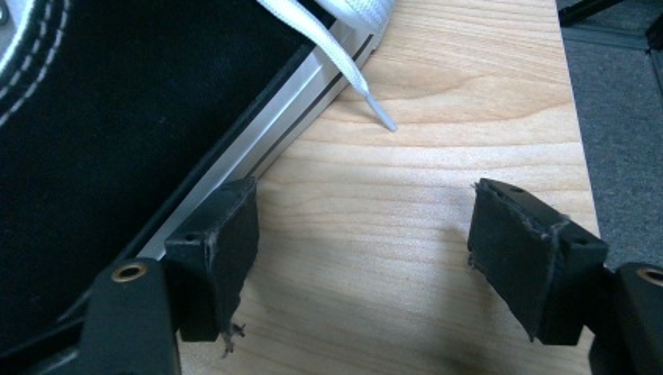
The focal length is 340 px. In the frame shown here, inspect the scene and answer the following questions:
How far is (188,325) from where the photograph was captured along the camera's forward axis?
2.62 inches

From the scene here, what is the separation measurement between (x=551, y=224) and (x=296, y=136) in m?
0.084

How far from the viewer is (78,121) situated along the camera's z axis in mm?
62

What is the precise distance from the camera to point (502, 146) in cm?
12.4

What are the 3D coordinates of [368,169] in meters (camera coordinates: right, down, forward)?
(0.013, -0.006, 0.120)

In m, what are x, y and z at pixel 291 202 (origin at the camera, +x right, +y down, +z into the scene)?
(-0.013, 0.005, 0.114)

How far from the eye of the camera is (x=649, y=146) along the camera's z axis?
0.947 metres

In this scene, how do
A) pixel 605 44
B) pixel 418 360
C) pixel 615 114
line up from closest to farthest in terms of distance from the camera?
pixel 418 360
pixel 615 114
pixel 605 44

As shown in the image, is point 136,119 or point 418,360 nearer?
point 136,119

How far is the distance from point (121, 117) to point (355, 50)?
0.290ft

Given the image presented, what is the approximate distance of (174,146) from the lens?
0.253 feet

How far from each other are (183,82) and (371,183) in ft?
0.216

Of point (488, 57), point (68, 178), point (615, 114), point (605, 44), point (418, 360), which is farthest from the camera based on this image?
point (605, 44)

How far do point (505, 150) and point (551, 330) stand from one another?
0.073 metres

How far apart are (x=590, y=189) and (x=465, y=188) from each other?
43 millimetres

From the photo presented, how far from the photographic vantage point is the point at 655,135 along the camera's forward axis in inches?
37.97

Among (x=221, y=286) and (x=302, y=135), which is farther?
(x=302, y=135)

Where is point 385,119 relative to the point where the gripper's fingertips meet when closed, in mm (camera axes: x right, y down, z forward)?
(11, -32, 14)

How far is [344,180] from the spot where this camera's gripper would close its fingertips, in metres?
0.011

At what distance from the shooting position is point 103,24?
6.2cm

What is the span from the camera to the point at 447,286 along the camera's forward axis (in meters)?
0.100

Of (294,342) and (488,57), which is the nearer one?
(294,342)

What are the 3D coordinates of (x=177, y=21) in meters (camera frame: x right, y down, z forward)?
(-0.033, -0.036, 0.073)

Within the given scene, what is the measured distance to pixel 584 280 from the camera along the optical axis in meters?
0.064

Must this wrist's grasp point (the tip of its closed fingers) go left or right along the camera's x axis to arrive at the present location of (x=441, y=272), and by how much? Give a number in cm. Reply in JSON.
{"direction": "right", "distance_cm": 2.4}

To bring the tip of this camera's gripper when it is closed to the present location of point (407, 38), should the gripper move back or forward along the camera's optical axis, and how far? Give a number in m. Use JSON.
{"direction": "forward", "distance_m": 0.042}

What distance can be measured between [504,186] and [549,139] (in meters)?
0.059
